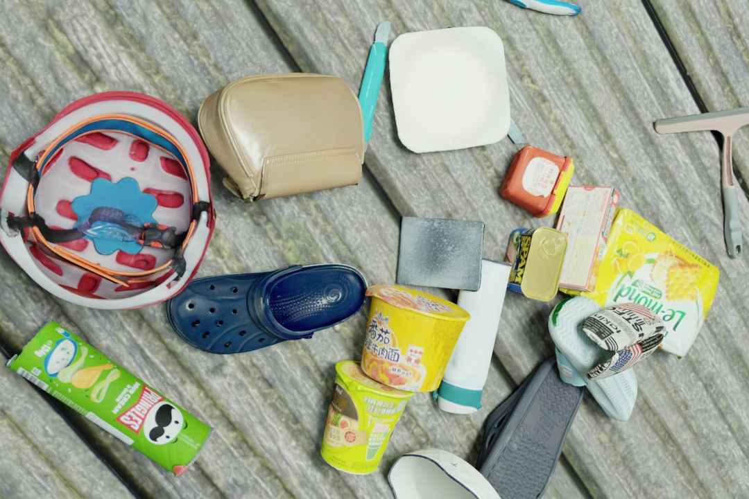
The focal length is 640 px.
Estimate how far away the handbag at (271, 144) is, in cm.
78.2
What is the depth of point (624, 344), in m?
0.85
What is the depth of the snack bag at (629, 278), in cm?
98.7
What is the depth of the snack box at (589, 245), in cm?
93.3
